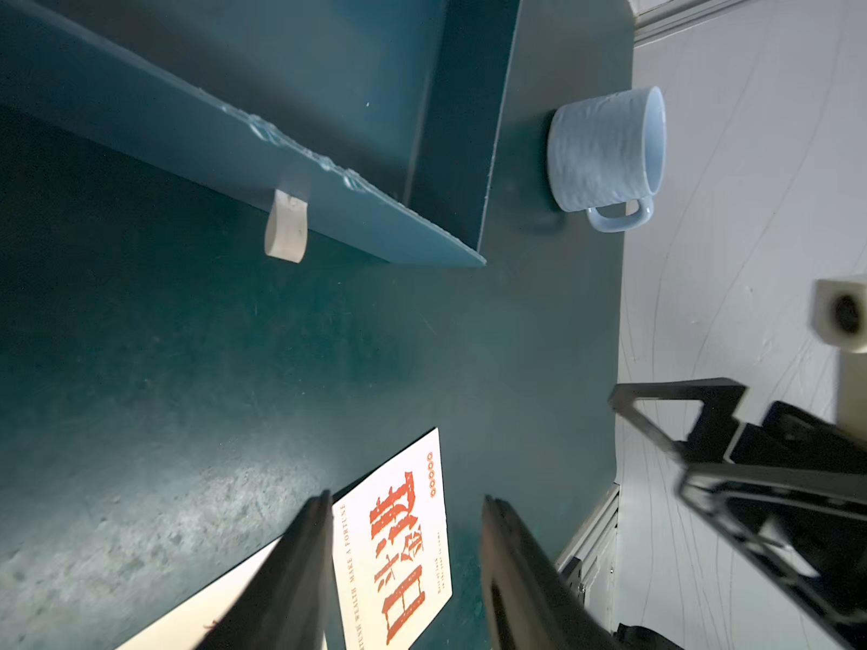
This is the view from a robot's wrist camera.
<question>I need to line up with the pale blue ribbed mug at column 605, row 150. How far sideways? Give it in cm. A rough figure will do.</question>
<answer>17 centimeters right</answer>
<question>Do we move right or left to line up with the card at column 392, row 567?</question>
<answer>left</answer>
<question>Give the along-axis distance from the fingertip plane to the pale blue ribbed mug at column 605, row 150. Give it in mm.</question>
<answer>291 millimeters</answer>
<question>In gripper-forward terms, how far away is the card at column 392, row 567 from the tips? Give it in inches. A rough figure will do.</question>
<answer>3 inches</answer>
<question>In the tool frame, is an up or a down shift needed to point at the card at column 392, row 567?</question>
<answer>down</answer>
